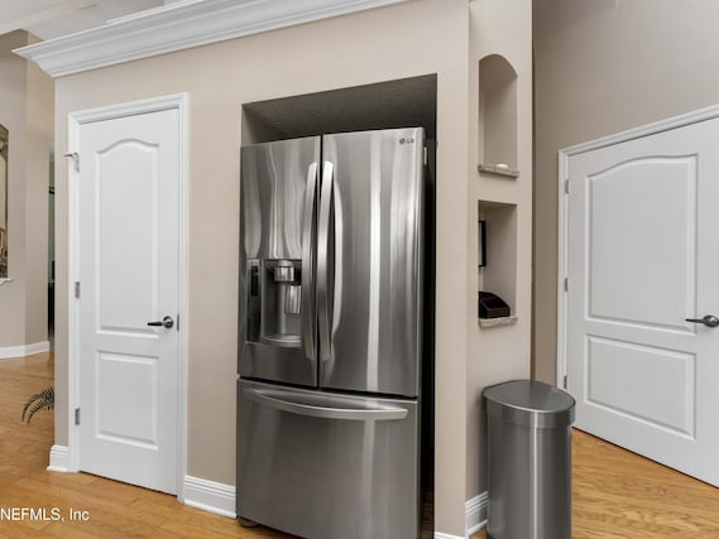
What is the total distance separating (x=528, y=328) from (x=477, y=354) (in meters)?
0.46

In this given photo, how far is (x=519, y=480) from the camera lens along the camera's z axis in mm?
1902

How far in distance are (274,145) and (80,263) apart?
1509mm

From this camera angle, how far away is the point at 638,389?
301 centimetres

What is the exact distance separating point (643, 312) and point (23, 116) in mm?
7287

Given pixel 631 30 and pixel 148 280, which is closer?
pixel 148 280

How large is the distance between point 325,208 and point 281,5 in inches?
41.3

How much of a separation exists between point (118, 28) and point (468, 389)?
2640mm

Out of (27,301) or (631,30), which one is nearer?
(631,30)

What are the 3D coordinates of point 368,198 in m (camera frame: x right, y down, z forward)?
(0.04, -0.31, 1.94)

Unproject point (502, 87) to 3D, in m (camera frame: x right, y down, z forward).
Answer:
(0.75, -0.96, 2.35)

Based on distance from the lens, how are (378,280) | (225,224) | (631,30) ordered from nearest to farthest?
(378,280)
(225,224)
(631,30)

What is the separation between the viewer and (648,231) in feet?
9.63

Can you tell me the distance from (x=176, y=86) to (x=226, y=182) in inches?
25.6

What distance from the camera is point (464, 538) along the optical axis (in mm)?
1952

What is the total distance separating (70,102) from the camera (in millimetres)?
2701

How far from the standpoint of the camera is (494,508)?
6.50ft

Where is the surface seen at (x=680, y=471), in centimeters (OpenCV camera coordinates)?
(199, 125, 277)

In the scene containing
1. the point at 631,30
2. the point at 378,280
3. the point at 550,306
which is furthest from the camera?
the point at 550,306

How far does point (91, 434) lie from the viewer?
8.68 ft

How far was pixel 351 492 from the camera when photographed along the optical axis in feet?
6.37

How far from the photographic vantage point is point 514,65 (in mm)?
2251

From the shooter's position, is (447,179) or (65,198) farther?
(65,198)
